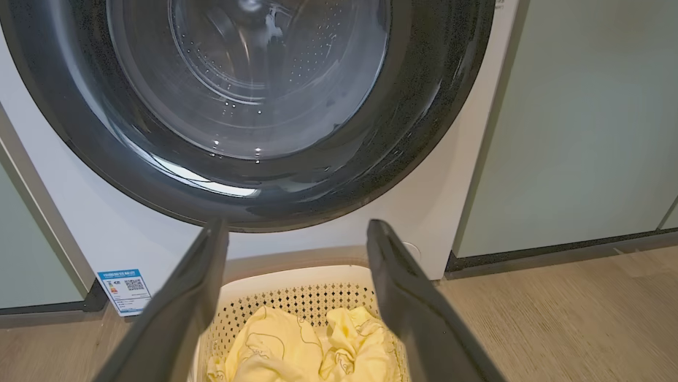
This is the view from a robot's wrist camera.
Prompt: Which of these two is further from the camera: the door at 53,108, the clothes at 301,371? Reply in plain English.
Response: Of the door at 53,108 and the clothes at 301,371, the camera is farther from the clothes.

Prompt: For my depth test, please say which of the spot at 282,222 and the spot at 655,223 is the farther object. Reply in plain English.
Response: From the camera's viewpoint, the farther of the spot at 282,222 and the spot at 655,223 is the spot at 655,223.

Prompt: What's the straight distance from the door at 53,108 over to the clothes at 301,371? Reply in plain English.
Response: The 3D distance between the door at 53,108 and the clothes at 301,371 comes to 43.0 cm.

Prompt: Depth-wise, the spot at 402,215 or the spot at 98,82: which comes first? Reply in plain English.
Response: Looking at the spot at 402,215 and the spot at 98,82, the camera sits closer to the spot at 98,82.

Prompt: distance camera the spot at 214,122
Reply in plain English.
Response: Along the camera's viewing axis, the spot at 214,122 is 42.9 cm out.

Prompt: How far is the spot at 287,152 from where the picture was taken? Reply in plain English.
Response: The camera is separated from the spot at 287,152 by 44.1 cm.

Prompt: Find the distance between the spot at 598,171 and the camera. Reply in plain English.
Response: Relative to the camera, the spot at 598,171 sits at a depth of 59.2 cm.

